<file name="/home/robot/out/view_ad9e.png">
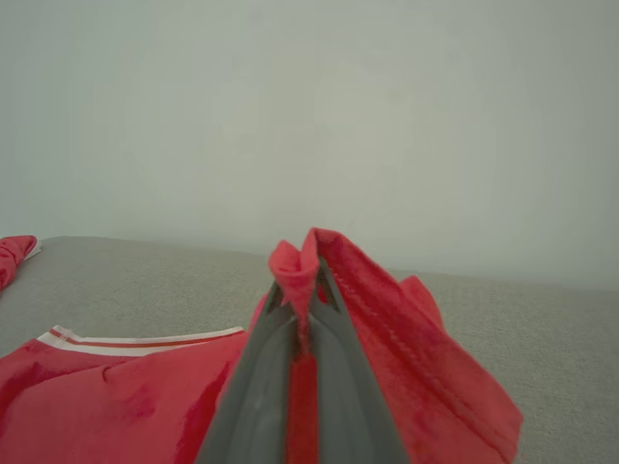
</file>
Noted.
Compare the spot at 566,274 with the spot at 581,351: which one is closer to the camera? The spot at 581,351.
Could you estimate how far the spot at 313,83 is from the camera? Roughly 46.6 cm.
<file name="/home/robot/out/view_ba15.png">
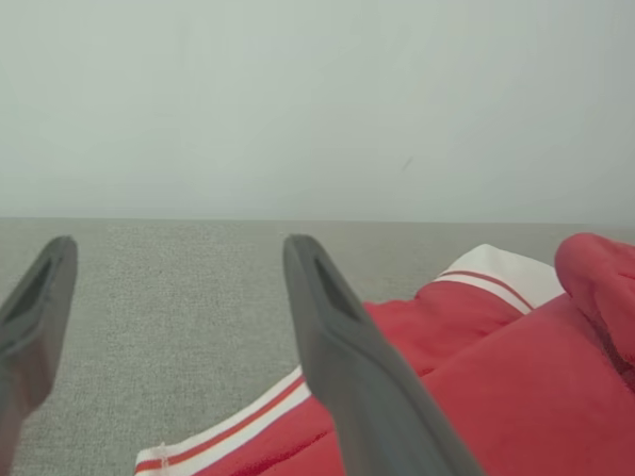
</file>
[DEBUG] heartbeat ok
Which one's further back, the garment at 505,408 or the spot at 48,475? The garment at 505,408.
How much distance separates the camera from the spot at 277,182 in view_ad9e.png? Roughly 54.6 cm.
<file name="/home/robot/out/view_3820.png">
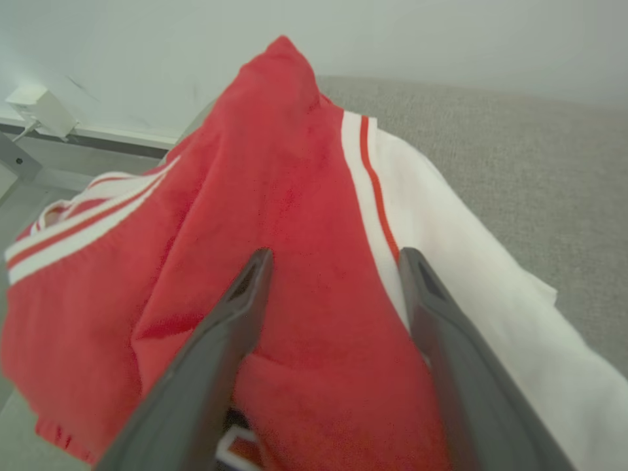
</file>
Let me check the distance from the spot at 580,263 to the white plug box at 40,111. Roughly 79.8 cm.
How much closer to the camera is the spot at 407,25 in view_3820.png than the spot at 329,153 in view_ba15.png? 28.8 cm.
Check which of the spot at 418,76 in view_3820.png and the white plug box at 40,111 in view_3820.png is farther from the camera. The white plug box at 40,111 in view_3820.png.
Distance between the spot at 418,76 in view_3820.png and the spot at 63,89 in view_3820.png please Roughly 55.3 cm.
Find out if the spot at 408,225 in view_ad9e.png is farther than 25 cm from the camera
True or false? True.
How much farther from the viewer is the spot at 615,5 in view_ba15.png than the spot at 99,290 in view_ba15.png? Roughly 31.0 cm.
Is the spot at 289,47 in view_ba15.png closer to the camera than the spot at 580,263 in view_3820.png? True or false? False.
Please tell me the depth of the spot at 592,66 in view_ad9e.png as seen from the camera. Roughly 35.5 cm.
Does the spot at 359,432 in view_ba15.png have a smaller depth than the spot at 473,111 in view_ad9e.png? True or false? True.
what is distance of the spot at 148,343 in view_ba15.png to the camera Roughly 27.4 cm.
